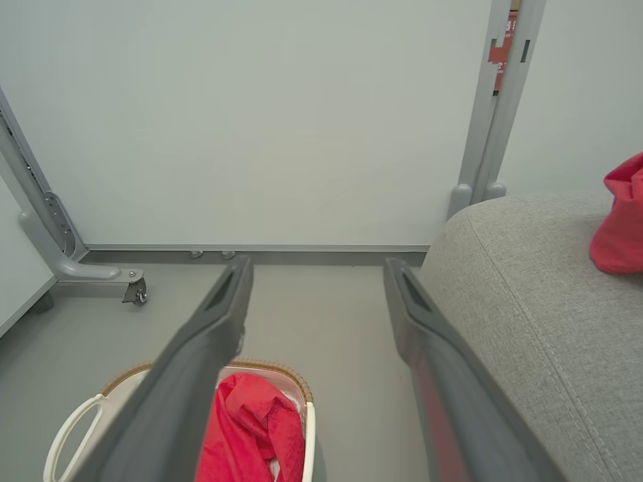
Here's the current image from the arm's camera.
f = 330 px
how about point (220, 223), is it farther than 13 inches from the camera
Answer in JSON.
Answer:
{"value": true}
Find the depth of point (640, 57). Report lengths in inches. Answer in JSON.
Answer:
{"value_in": 21.6}
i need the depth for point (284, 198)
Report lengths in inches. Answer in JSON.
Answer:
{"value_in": 29.1}
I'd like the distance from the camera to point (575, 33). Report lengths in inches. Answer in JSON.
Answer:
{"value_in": 21.2}
